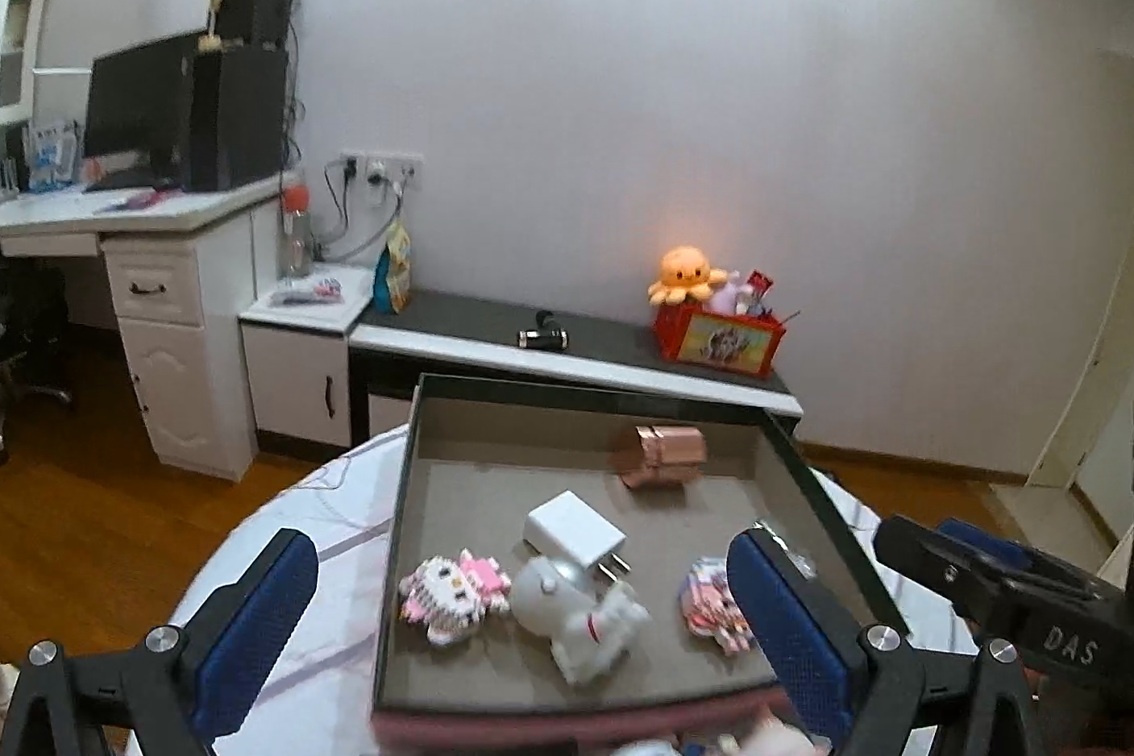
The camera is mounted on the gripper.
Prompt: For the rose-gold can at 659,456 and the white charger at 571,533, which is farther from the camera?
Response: The rose-gold can.

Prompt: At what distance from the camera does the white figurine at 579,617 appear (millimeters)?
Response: About 208 mm.

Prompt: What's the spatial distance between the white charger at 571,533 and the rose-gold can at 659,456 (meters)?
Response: About 0.100 m.

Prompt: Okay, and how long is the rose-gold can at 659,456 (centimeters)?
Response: About 7.1 cm.

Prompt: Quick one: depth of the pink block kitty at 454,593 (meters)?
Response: About 0.226 m.

